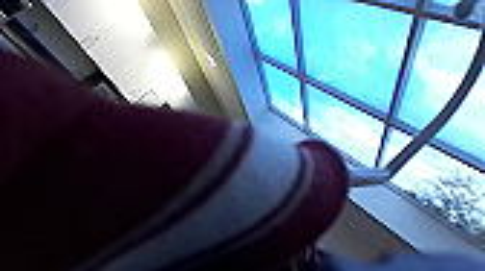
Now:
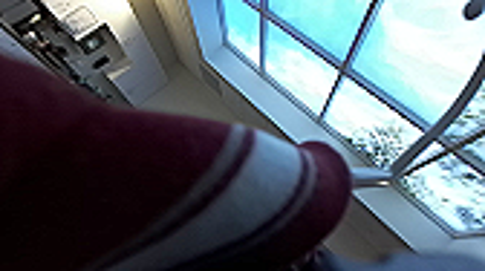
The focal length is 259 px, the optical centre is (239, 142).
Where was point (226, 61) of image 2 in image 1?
[272, 124]
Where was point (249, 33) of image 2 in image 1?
[291, 96]
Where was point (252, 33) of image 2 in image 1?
[293, 96]
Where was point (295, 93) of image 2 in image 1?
[344, 148]
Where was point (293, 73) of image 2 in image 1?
[338, 129]
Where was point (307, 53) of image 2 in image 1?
[348, 109]
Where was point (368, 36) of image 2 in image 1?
[407, 87]
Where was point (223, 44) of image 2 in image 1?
[268, 108]
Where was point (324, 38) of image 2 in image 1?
[365, 94]
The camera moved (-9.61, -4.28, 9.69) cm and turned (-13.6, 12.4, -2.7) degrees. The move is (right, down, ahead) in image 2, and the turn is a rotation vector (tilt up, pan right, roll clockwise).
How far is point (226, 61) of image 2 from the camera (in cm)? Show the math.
Same point in image 1: (272, 124)
Lens distortion: small
With the camera's turn undone = (272, 124) rotated by (13.6, -12.4, 2.7) degrees = (218, 60)
Parallax in x = 218 − 226 = -8 px, too small to triangulate
Depth by eye ≈ 292.2 cm
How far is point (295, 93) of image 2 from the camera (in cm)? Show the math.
Same point in image 1: (344, 148)
Lens distortion: small
With the camera's turn undone = (344, 148) rotated by (13.6, -12.4, 2.7) degrees = (285, 90)
Parallax in x = 285 − 295 = -10 px
Pixels from centre = 285 − 239 = 46 px
Depth = (focal length × move right − pixels from centre × move ahead) ÷ parallax = (259 × (-9.61) − 46 × 9.69) ÷ (-10) = (-2488.99 − 445.74) ÷ (-10) = -2934.73 ÷ (-10) = 293.5 cm
